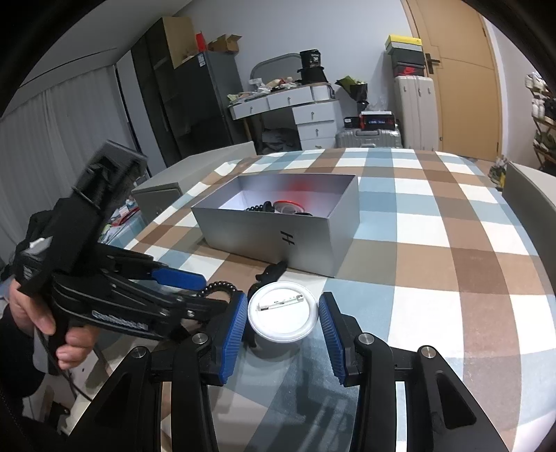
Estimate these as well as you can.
Check whether the distance from the camera to the spot at (451,273) is below 6 centimetres. no
What's the z-distance of the white round pin badge at (283,313) from the camera (centimeters)? Use a full sentence. The white round pin badge at (283,313) is at a depth of 12.0 centimetres.
Let me know the depth of the box at (313,243). Report lengths in centimeters. Use a full sentence. Measured from the camera, the box at (313,243) is 18.1 centimetres away.
Now find how far the box at (313,243) is from the white round pin badge at (283,313). Report lengths in centimeters. Use a full sentence. From the white round pin badge at (283,313) to the box at (313,243) it is 7.7 centimetres.
the depth at the spot at (173,156) (centimeters)? Use a full sentence. The distance between the lens and the spot at (173,156) is 242.7 centimetres.
What's the camera's distance to the spot at (118,156) (centimeters)? Use a full sentence. The depth at the spot at (118,156) is 8.6 centimetres.
